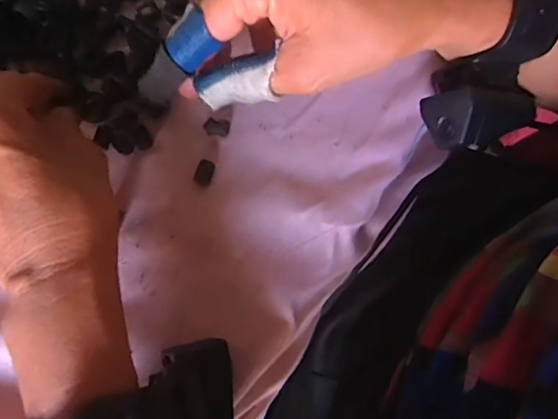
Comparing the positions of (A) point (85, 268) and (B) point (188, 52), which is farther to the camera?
(B) point (188, 52)

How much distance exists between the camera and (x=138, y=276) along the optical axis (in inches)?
11.12

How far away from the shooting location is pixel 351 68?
0.794ft

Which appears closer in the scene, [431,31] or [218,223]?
[431,31]

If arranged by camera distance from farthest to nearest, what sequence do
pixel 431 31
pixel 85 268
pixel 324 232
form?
pixel 324 232
pixel 431 31
pixel 85 268

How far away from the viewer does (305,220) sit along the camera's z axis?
28.3 cm

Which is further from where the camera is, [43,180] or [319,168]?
[319,168]

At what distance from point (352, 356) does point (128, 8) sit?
0.884ft

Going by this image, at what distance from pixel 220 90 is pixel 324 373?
197 mm

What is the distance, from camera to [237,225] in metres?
0.285

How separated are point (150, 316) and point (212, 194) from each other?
7.6 centimetres

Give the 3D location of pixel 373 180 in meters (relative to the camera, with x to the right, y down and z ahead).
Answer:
(0.055, -0.017, 0.292)

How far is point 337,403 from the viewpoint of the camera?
0.332 metres

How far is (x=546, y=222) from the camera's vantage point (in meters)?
0.291

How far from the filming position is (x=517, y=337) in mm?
240

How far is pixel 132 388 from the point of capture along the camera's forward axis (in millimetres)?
214

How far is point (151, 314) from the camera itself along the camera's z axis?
27.6cm

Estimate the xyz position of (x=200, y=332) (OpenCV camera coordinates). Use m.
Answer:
(-0.043, 0.066, 0.272)

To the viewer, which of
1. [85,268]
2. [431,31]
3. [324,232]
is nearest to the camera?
[85,268]

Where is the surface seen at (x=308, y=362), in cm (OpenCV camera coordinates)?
(2.0, 10.3, 34.0)

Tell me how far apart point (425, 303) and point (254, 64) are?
20.0cm
